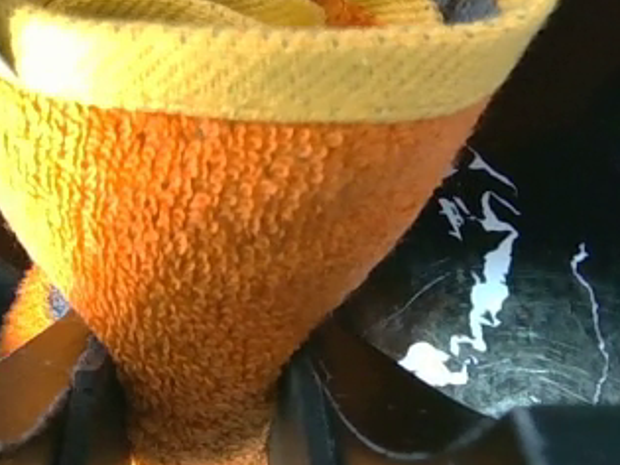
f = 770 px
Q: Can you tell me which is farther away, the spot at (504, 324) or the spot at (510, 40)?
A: The spot at (504, 324)
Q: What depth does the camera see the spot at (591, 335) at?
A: Approximately 12.9 cm
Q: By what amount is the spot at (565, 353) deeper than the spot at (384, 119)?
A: Approximately 6.3 cm
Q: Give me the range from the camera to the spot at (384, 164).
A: Approximately 7.6 cm
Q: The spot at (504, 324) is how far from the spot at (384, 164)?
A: Approximately 7.1 cm
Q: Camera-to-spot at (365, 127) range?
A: Approximately 7.1 cm
